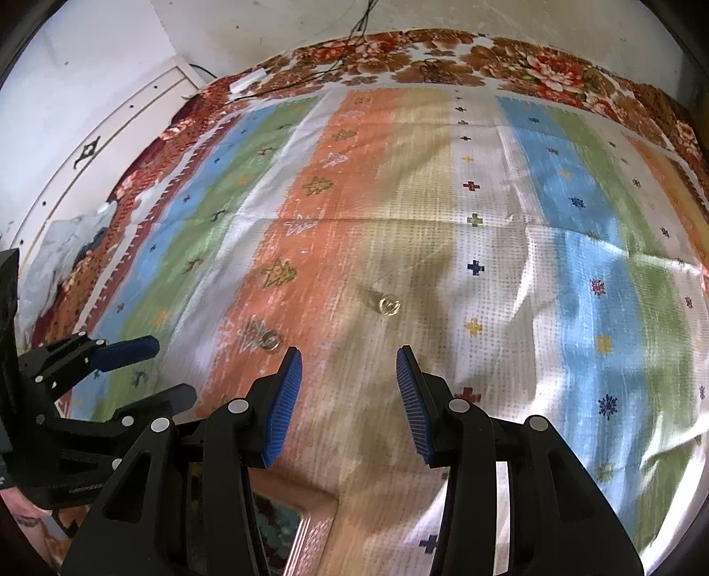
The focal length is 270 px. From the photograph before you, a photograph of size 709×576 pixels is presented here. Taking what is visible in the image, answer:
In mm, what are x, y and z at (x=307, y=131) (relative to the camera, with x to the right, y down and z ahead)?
(-82, -285, 424)

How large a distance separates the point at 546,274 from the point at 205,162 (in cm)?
61.8

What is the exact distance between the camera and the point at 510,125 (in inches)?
13.13

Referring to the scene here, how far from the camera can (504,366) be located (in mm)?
180

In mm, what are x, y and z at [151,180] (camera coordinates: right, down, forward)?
(-526, -288, 523)

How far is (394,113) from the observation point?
39.9cm

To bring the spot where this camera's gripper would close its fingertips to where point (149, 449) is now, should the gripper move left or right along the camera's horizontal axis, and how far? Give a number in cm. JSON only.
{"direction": "left", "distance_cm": 5.8}

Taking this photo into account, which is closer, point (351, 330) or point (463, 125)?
point (351, 330)

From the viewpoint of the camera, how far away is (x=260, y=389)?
8.8 cm

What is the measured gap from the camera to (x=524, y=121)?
33.6cm

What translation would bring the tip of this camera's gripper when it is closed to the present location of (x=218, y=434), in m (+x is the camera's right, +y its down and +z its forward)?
(-0.039, 0.004, -0.067)

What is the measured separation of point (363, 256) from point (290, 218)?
114 mm

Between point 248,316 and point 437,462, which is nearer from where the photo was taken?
point 437,462

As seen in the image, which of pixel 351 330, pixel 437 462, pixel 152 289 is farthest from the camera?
pixel 152 289

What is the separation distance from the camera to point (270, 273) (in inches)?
10.95

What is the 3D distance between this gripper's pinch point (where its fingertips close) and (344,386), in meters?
0.085

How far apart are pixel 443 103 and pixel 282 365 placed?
20.25 inches

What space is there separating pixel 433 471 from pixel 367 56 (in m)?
0.915

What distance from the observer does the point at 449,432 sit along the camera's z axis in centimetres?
6.9

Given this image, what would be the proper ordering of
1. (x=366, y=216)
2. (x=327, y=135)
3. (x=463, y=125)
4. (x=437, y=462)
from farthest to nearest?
(x=327, y=135) > (x=463, y=125) > (x=366, y=216) > (x=437, y=462)

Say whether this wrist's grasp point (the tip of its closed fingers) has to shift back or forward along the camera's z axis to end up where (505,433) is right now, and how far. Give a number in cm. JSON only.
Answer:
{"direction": "back", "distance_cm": 6.1}

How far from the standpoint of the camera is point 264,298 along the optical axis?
26.2 cm

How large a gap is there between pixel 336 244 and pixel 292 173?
0.548 ft

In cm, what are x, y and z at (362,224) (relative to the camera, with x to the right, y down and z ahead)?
(0.9, -7.0, 28.3)

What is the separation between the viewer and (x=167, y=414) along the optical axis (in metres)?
0.110

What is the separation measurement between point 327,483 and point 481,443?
0.158 m

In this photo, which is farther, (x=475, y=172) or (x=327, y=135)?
(x=327, y=135)
